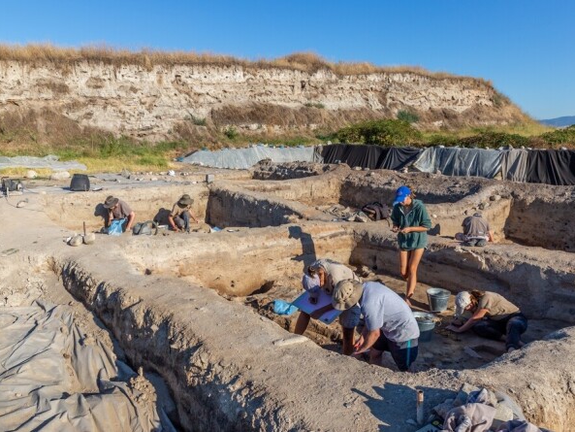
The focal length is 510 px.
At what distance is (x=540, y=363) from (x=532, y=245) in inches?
291

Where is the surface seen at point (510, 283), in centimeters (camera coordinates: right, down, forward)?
(266, 81, 613)

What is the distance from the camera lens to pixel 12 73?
24794mm

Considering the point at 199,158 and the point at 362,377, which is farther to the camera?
the point at 199,158

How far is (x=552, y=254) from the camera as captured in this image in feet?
20.0

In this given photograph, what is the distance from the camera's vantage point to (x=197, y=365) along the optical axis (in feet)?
12.4

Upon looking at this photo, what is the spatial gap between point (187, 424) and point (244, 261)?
3.57 meters

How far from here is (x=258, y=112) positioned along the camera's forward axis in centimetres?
2991

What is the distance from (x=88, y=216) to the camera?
36.5 feet

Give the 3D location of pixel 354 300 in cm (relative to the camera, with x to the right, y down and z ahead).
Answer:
(52, 66, 402)

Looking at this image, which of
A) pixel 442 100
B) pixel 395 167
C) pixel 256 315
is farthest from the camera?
pixel 442 100

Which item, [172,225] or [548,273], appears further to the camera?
[172,225]

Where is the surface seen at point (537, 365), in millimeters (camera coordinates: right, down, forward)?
(1715, 1024, 3518)

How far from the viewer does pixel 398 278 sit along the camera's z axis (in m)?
7.25

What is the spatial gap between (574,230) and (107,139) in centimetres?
2154

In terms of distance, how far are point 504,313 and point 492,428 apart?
283 centimetres

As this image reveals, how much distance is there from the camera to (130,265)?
6.02 metres

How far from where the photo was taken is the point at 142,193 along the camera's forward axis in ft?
39.0

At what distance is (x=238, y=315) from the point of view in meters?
4.43

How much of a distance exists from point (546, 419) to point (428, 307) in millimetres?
3142

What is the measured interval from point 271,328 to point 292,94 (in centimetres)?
2889

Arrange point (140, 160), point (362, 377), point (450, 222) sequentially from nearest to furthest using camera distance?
point (362, 377) → point (450, 222) → point (140, 160)

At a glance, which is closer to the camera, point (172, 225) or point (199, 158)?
point (172, 225)
